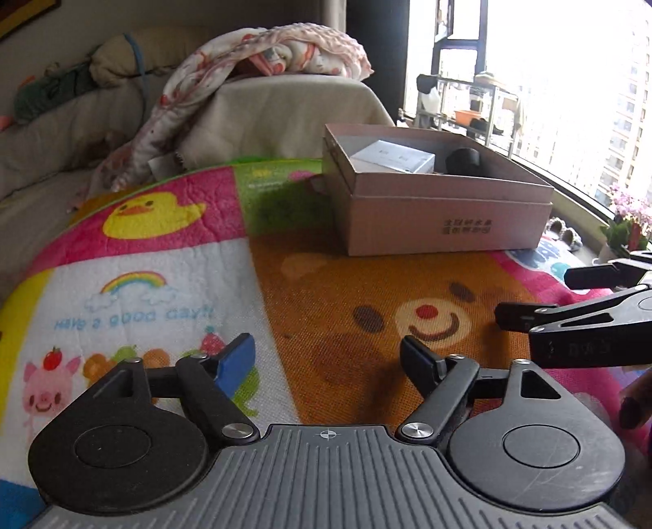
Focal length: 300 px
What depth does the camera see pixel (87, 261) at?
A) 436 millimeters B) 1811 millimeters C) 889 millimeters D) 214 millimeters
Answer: D
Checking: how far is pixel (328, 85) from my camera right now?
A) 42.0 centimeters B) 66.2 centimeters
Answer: A
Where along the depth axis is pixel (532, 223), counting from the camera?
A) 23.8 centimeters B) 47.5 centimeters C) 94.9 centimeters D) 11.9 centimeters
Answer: A
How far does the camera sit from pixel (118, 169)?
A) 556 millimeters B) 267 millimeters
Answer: A
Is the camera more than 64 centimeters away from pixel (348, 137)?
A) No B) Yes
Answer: A
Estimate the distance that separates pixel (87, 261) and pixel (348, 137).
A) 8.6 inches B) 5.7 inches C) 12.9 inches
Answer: C
